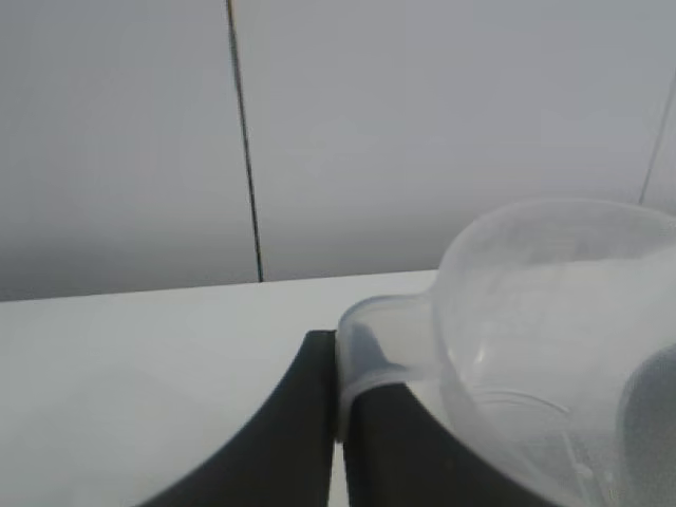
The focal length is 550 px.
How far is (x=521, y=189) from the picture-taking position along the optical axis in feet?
1.794

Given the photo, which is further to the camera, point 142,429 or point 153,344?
point 153,344

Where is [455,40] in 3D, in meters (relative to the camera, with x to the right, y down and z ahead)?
(0.095, -0.170, 0.468)

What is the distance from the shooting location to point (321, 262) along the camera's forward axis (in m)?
0.558

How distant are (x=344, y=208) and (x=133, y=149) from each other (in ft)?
0.649

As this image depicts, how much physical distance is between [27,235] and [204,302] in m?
0.191

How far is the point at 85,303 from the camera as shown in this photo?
0.449 metres

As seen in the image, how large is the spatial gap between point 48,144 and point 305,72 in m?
0.226

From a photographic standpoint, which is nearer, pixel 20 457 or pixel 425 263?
pixel 20 457

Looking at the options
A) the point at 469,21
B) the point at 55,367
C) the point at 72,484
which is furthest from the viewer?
the point at 469,21

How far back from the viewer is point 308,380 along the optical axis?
0.311ft

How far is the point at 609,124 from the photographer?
20.63 inches

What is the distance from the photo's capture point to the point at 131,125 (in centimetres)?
46.7

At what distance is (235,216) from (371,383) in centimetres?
44.4

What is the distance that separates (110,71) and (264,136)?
133mm

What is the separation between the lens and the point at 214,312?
437mm

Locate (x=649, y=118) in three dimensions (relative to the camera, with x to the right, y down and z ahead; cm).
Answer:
(29.1, -11.6, 52.7)

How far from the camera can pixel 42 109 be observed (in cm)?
45.1

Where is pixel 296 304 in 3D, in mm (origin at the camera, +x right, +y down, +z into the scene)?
(-40, 53, 445)

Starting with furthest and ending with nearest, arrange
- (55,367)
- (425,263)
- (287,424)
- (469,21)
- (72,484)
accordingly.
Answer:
(425,263)
(469,21)
(55,367)
(72,484)
(287,424)

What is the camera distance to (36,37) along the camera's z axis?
1.399ft

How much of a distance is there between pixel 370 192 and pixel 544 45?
0.200 meters

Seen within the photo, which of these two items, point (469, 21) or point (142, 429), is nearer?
point (142, 429)
